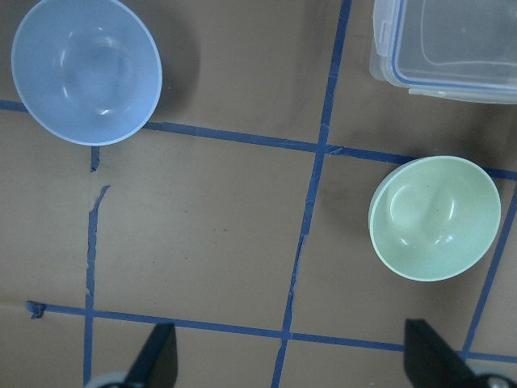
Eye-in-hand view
**Would the blue bowl seen at column 85, row 56 sit on the left once the photo is rotated through 180 degrees?**
no

**Would cropping away the right half of this picture keep the blue bowl seen at column 85, row 56 in view?**
yes

**If this photo were rotated 360 degrees, which side would the green bowl seen at column 435, row 213 be on, left or right?**
right

